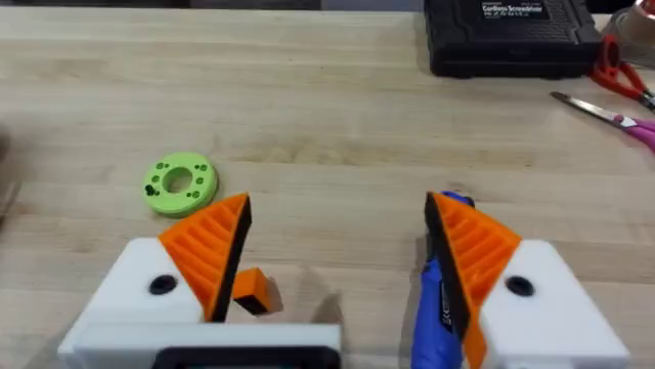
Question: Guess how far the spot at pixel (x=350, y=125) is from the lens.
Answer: Close to 0.525 m.

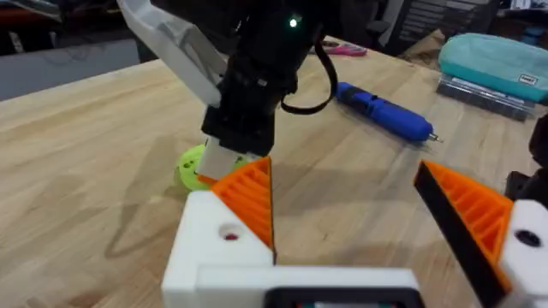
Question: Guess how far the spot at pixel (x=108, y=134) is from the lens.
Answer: Close to 0.457 m.

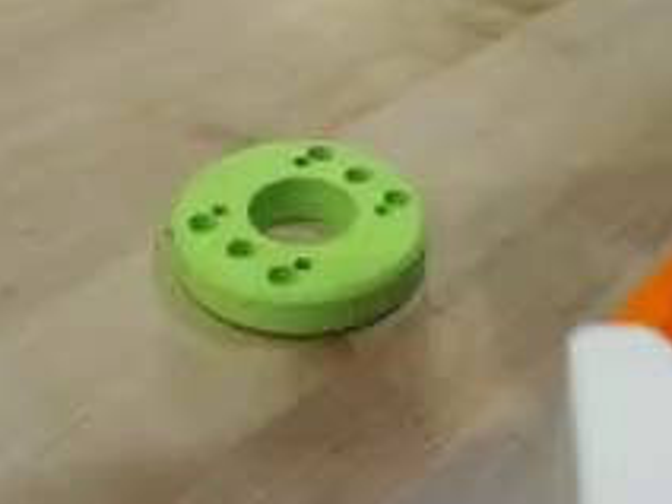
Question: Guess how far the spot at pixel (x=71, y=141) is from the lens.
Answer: Close to 0.473 m.

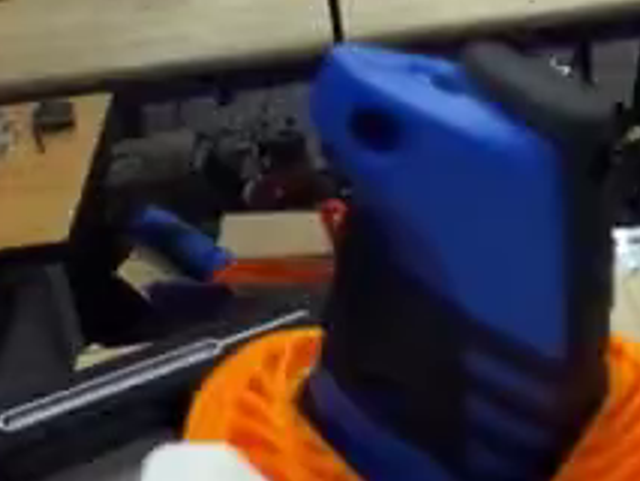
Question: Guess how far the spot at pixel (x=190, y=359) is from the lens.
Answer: Close to 0.309 m.

